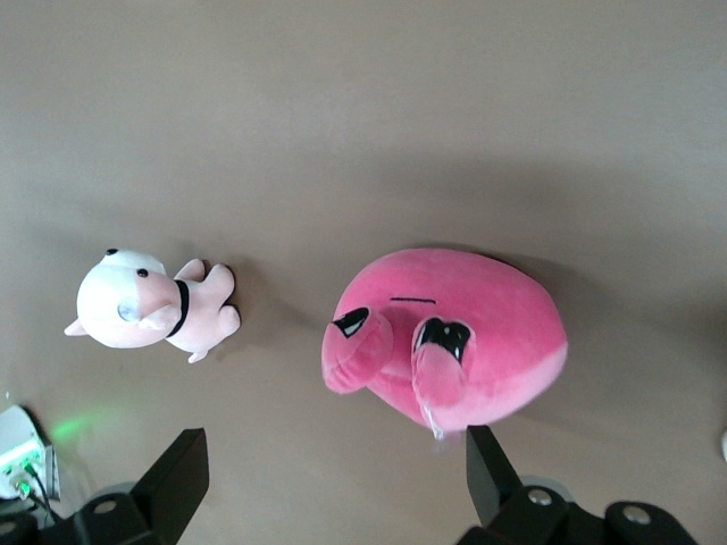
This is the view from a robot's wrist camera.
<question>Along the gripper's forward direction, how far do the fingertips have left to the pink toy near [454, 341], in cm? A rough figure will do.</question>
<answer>9 centimetres</answer>
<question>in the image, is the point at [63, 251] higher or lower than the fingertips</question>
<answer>higher</answer>
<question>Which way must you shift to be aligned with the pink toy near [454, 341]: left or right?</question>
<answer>right</answer>
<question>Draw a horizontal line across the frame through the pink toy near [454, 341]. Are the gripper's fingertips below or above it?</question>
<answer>below</answer>
